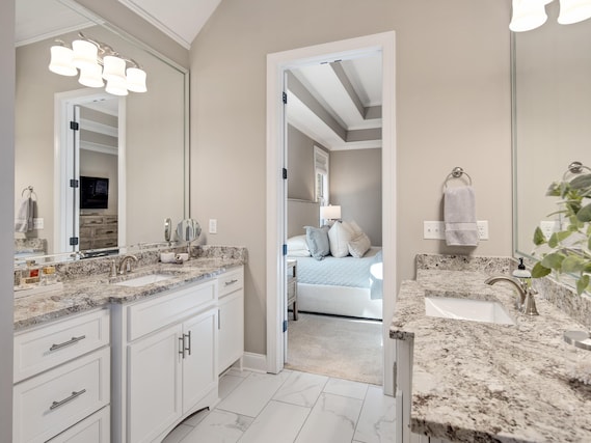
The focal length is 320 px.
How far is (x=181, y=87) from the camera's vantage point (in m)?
2.62

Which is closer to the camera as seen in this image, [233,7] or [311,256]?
[233,7]

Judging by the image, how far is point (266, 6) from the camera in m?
2.41

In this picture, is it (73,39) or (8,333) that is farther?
(73,39)

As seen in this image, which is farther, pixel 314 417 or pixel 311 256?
pixel 311 256

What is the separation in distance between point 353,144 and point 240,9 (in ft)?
14.2

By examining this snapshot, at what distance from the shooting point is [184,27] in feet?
8.40

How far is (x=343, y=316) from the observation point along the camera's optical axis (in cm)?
355

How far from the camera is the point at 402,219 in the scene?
80.7 inches

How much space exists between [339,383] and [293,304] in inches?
53.6

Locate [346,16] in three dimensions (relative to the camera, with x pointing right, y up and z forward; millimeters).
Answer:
(351, 1401, 2180)

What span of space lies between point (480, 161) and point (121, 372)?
216 centimetres

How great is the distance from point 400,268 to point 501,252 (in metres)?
0.58

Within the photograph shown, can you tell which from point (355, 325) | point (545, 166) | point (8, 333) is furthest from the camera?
point (355, 325)

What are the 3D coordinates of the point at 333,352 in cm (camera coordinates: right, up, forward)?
(33, -111, 271)

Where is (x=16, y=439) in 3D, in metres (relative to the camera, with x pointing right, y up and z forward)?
(-0.90, -0.70, 1.08)

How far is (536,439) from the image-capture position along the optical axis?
1.45ft

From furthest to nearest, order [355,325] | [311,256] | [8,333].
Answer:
[311,256], [355,325], [8,333]

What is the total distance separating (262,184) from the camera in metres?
2.42

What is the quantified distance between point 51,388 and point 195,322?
0.72 metres

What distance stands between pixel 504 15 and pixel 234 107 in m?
1.85

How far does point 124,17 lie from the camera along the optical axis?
7.12ft

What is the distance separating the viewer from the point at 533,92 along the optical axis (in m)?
1.48
